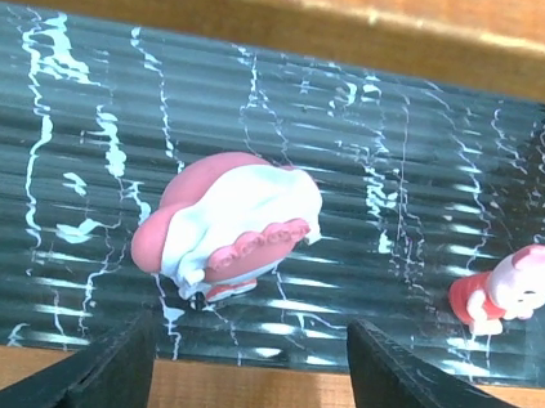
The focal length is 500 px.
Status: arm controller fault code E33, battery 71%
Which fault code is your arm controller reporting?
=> E33
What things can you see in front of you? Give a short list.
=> Two pink toys, a dark shiny ridged surface, wooden edges, gripper fingers
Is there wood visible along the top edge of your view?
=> Yes, there is
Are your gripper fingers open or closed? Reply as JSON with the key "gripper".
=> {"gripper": "open"}
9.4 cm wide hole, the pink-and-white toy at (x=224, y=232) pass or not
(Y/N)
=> Y
